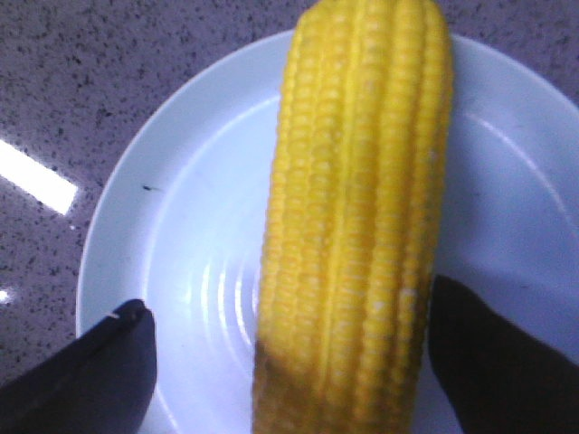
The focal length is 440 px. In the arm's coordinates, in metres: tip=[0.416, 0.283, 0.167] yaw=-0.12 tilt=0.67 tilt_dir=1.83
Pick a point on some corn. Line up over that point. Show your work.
Corn: pixel (358, 169)
Where the gripper would land: (298, 328)
Offset right in the picture ≈ 0.020 m
Offset up in the picture ≈ 0.039 m
Picture right, in the arm's axes = (cos(yaw), sin(yaw)) = (cos(-0.12), sin(-0.12)) = (0.993, -0.120)
Picture up, in the arm's axes = (-sin(yaw), cos(yaw)) = (0.120, 0.993)
Move = offset right × picture right + offset up × picture up = 0.020 × (0.993, -0.120) + 0.039 × (0.120, 0.993) = (0.025, 0.036) m
Target = tip + move = (0.416, 0.283) + (0.025, 0.036) = (0.441, 0.319) m
Distance to move = √(0.025² + 0.036²) = 0.044 m
Lined up already (within 0.02 m)? 0.044 ≥ 0.02, so no
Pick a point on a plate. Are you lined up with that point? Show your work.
Plate: pixel (174, 241)
Where the gripper would land: (298, 328)
Offset right in the picture ≈ -0.061 m
Offset up in the picture ≈ 0.034 m
Picture right, in the arm's axes = (cos(yaw), sin(yaw)) = (cos(-0.12), sin(-0.12)) = (0.993, -0.120)
Picture up, in the arm's axes = (-sin(yaw), cos(yaw)) = (0.120, 0.993)
Move = offset right × picture right + offset up × picture up = -0.061 × (0.993, -0.120) + 0.034 × (0.120, 0.993) = (-0.056, 0.041) m
Target = tip + move = (0.416, 0.283) + (-0.056, 0.041) = (0.360, 0.324) m
Distance to move = √((-0.056)² + 0.041²) = 0.069 m
Lined up (within 0.02 m)? 0.069 ≥ 0.02, so no
